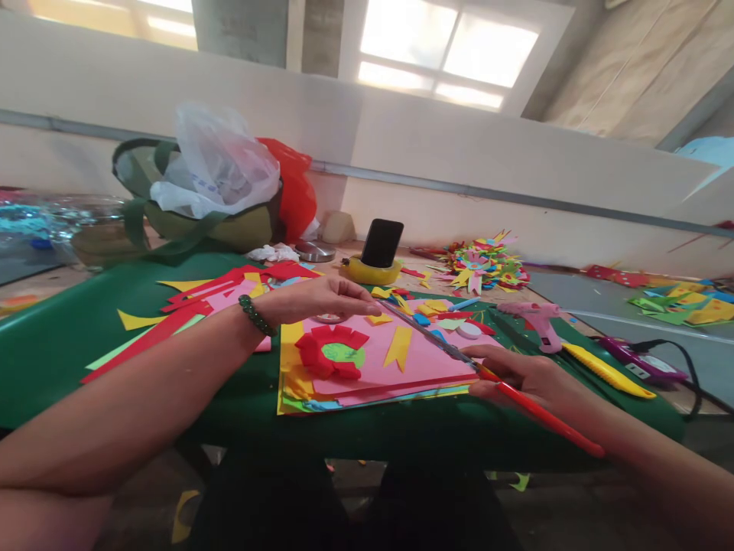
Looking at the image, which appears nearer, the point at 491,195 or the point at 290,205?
the point at 290,205

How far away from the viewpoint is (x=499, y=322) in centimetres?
47.6

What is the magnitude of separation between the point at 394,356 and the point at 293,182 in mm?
454

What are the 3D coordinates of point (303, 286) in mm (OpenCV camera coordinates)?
(-64, 15, 233)

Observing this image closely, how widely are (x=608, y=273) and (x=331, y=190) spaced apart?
1.065 m

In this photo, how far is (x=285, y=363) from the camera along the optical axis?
275 mm

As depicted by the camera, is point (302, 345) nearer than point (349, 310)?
No

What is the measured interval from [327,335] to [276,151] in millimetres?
407

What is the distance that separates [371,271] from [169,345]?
1.311ft

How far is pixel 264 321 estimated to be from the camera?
0.215 m

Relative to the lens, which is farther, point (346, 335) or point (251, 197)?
point (251, 197)

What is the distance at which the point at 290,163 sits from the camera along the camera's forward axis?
421 mm

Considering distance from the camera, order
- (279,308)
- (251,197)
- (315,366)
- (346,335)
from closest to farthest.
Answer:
(279,308), (315,366), (346,335), (251,197)

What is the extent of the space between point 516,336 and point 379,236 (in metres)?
0.369

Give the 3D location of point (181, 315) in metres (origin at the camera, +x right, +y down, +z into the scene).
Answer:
(-0.258, 0.074, 0.313)

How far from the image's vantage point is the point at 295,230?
2.106ft

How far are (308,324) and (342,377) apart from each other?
0.389 feet

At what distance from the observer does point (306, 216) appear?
0.591 meters

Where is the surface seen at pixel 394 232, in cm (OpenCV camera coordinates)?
(6.1, -12.9, 54.9)

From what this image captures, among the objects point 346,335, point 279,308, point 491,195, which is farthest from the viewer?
point 491,195

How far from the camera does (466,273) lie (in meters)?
0.654

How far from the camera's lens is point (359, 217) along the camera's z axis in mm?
753

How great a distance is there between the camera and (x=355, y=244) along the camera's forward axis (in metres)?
0.761
